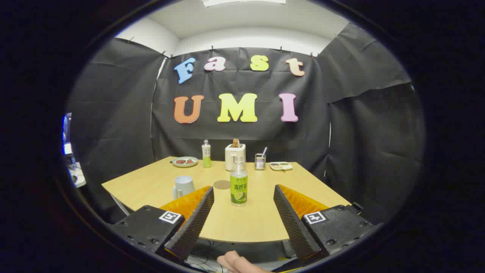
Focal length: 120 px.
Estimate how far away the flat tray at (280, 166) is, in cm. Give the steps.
True size ≈ 16.0 cm
Endpoints: (269, 166), (292, 166)
Size in pixels = 292 − 269 = 23 px
Distance = focal length × true size / size in pixels = 120 × 16.0 / 23 = 83.5 cm
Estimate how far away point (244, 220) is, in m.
0.290
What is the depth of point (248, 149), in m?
1.047
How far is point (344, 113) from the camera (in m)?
0.749
